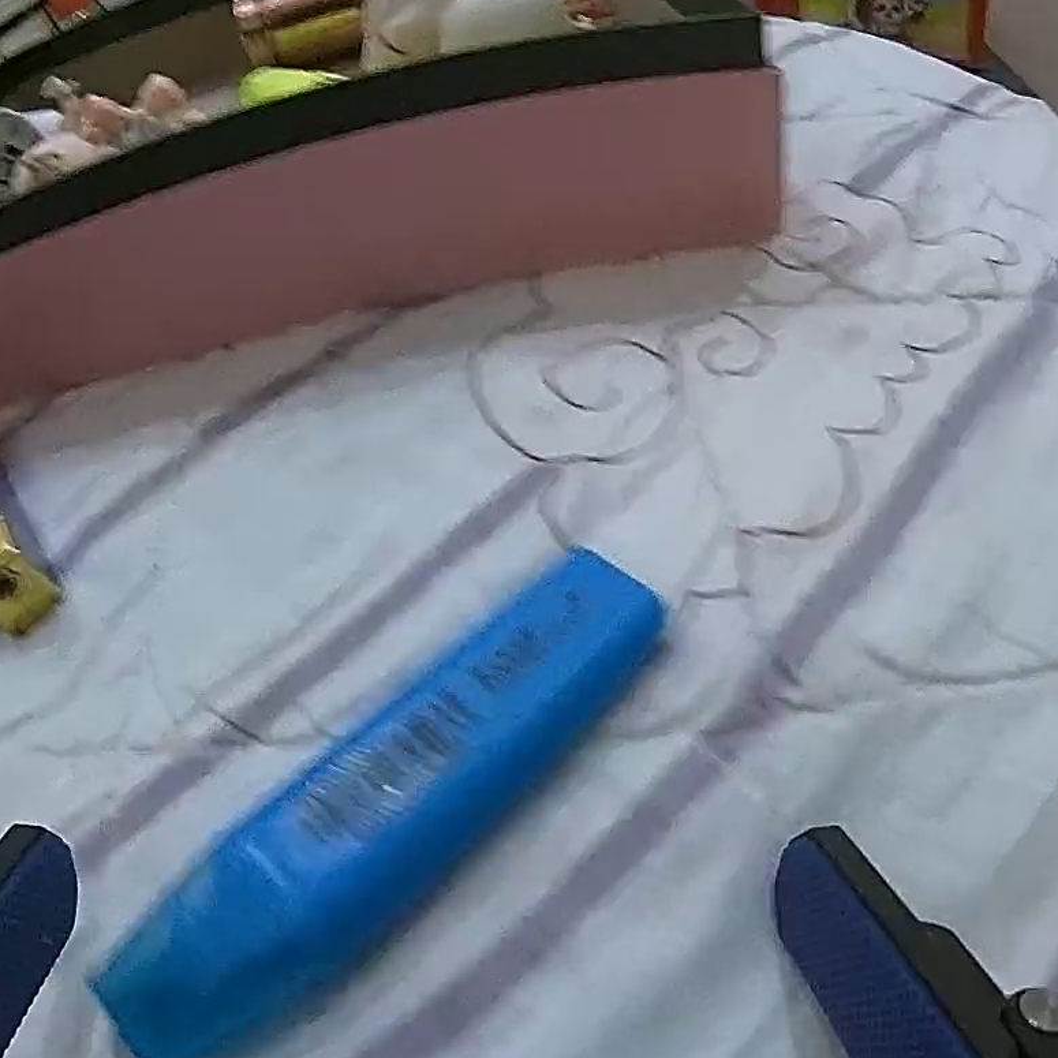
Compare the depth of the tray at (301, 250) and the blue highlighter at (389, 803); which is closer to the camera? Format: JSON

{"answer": "blue highlighter"}

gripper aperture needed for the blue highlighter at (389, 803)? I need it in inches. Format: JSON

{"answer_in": 1.0}

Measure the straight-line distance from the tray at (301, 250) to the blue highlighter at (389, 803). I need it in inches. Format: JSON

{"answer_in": 5.2}

